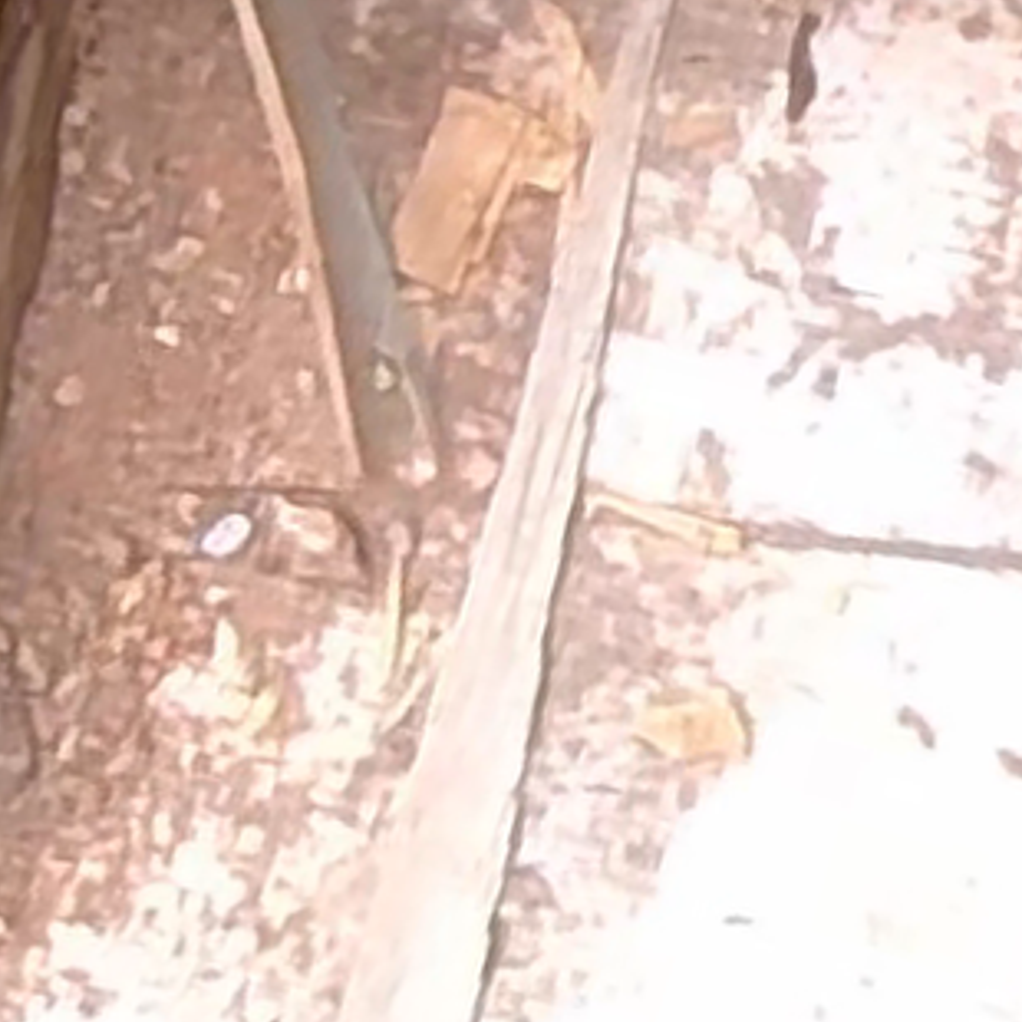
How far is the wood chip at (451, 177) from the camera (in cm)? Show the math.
Opposite edges: (499, 97), (419, 287)
Actual size ≈ 3.7 cm
Size in pixels = √((499 - 419)² + (287 - 97)²) = 206 px
Focal length ≈ 2220 px
Depth = focal length × actual size / size in pixels = 2220 × 3.7 / 206 = 39.9 cm
